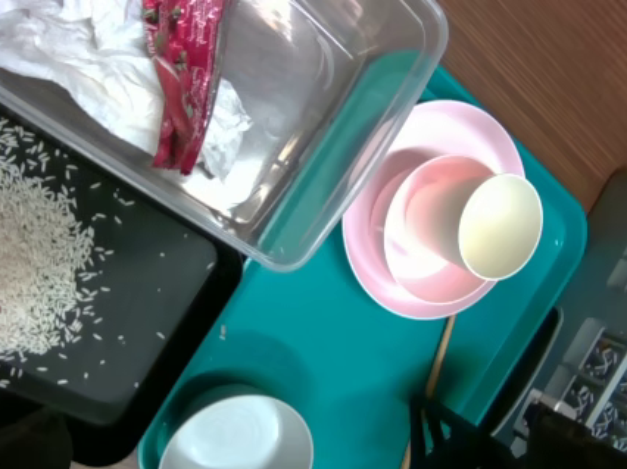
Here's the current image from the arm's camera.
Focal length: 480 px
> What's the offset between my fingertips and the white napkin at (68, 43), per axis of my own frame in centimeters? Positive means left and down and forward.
[+13.5, -6.7, +23.4]
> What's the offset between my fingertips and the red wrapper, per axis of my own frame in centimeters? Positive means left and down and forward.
[+6.9, -7.9, +24.5]
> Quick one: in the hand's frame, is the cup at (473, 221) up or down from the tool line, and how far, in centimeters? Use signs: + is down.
+4.7
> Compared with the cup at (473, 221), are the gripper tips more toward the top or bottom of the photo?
bottom
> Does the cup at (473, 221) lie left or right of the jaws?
right
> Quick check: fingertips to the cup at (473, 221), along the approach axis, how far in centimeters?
24.5
